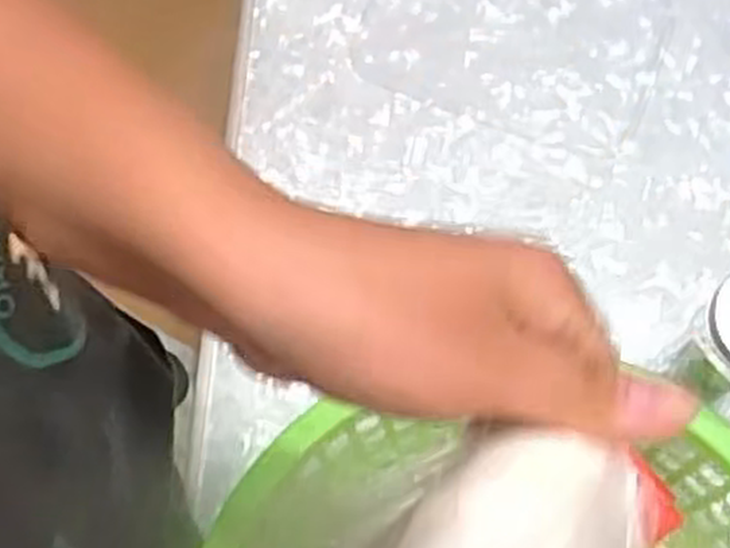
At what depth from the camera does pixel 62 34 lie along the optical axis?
29.1 centimetres

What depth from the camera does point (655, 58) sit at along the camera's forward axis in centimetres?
67.6

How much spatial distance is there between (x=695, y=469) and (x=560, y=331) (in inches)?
11.36

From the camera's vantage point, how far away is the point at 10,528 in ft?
0.933

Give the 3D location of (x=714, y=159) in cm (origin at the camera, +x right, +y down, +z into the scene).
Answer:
(23.4, -7.7, 64.9)

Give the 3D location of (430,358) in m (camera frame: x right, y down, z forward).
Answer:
(0.017, 0.022, 0.255)

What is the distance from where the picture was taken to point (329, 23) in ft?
2.300

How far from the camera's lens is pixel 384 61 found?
69.5 centimetres

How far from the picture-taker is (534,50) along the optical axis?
2.239 ft

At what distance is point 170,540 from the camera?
38.6 centimetres

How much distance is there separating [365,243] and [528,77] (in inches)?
17.62

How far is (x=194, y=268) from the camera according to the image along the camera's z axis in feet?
0.862

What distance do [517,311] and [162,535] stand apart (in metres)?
0.186

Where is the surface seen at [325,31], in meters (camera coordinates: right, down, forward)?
(-0.027, -0.170, 0.694)

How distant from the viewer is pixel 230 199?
10.55 inches

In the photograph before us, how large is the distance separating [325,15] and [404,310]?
1.595 feet
